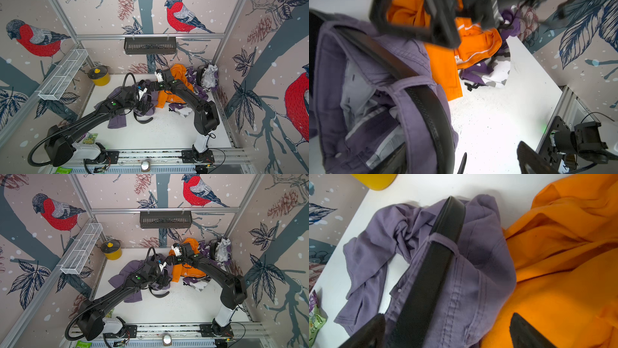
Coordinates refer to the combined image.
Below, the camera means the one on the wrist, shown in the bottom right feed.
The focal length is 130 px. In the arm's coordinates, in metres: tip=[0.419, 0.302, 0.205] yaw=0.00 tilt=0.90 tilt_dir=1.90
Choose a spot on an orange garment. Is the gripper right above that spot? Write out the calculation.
Orange garment: pixel (560, 262)
Going straight down, the gripper lands at: (464, 314)
Gap right in the picture ≈ 0.125 m
Gap up in the picture ≈ 0.062 m
Picture right, in the arm's axes = (cos(yaw), sin(yaw)) = (cos(0.00), sin(0.00)) = (1.000, 0.000)
Picture up, in the arm's axes = (-sin(yaw), cos(yaw)) = (0.000, 1.000)
Move = gap right × picture right + gap up × picture up = 0.125 × (1.000, 0.000) + 0.062 × (0.000, 1.000) = (0.125, 0.062) m
Goal = tip + move = (0.419, 0.302) + (0.125, 0.062) = (0.544, 0.364) m
Length of the move = √(0.125² + 0.062²) = 0.140 m
Lined up (within 0.02 m)? 0.140 ≥ 0.02, so no
